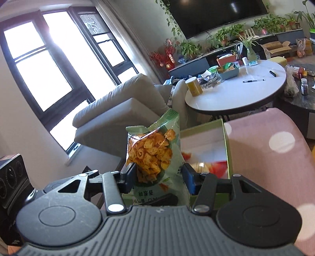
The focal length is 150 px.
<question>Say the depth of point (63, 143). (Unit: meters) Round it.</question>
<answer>1.10 m</answer>
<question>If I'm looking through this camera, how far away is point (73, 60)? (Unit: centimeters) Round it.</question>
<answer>137 cm</answer>
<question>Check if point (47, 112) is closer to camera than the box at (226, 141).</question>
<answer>no</answer>
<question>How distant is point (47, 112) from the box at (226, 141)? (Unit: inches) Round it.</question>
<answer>52 in</answer>
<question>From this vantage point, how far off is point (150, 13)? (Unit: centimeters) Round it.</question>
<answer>185 cm</answer>
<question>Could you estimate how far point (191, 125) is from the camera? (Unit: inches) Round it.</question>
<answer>37 in</answer>
